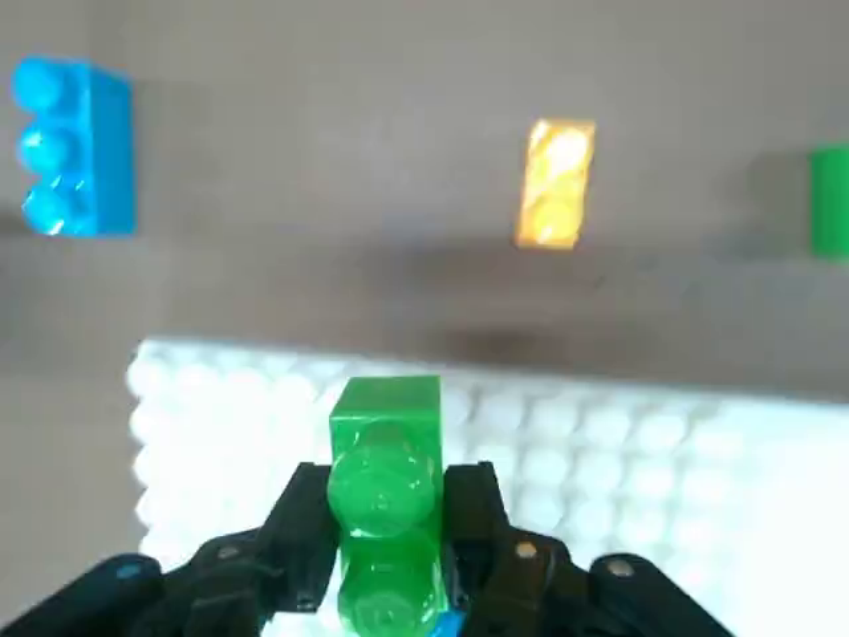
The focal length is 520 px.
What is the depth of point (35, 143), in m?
0.28
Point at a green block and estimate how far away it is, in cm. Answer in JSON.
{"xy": [388, 499], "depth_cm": 11.4}
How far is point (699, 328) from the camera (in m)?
0.32
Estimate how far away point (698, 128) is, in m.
0.29
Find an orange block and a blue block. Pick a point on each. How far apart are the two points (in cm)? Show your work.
Orange block: pixel (557, 182), depth ≈ 26.0 cm
Blue block: pixel (73, 145), depth ≈ 28.6 cm
Offset across the image ≈ 26.7 cm
Depth offset = 28.6 - 26.0 = 2.6 cm
Distance = √(offset across the image² + depth offset²) = √(26.7² + 2.6²) = 26.8 cm
